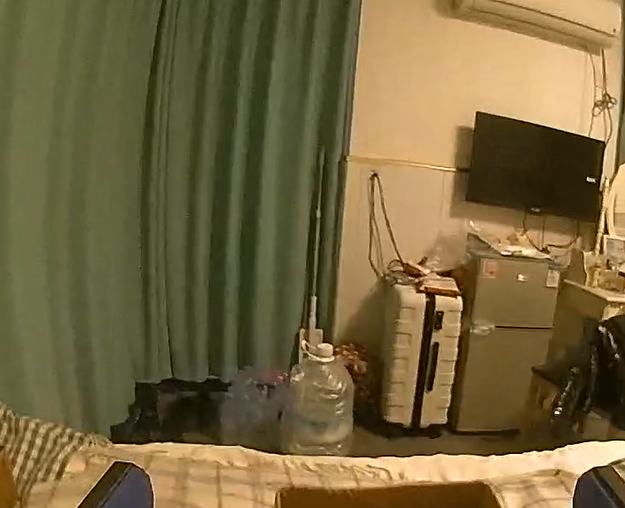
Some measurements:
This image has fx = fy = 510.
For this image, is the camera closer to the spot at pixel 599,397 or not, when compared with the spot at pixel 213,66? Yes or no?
yes
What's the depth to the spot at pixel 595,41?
2.21 m
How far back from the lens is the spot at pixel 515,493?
0.57 m
